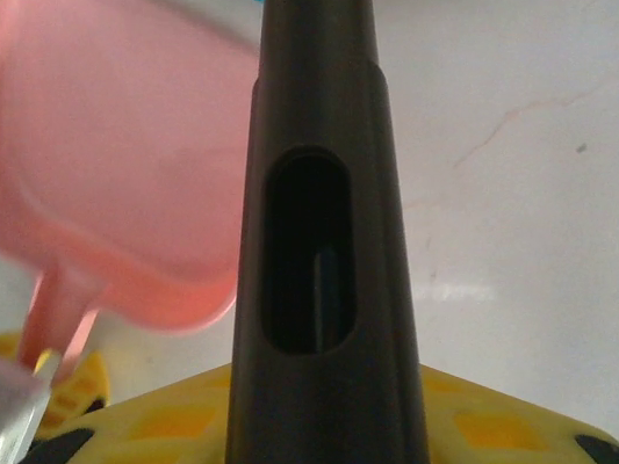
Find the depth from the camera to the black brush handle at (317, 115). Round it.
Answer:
7 centimetres, roughly.
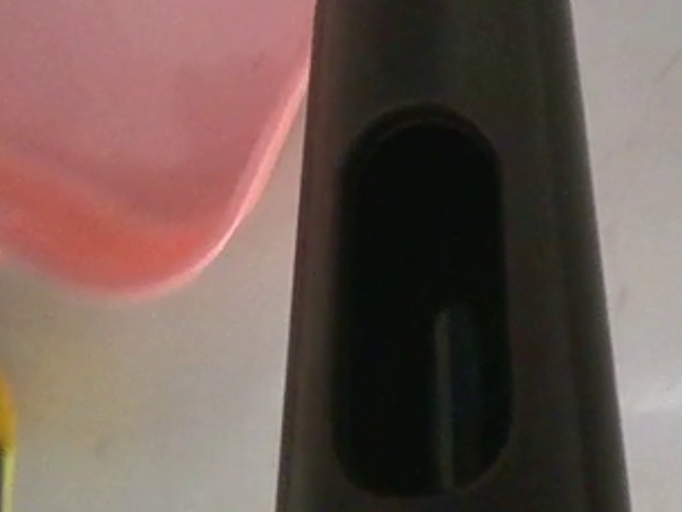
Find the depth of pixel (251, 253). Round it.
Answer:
23 centimetres, roughly.
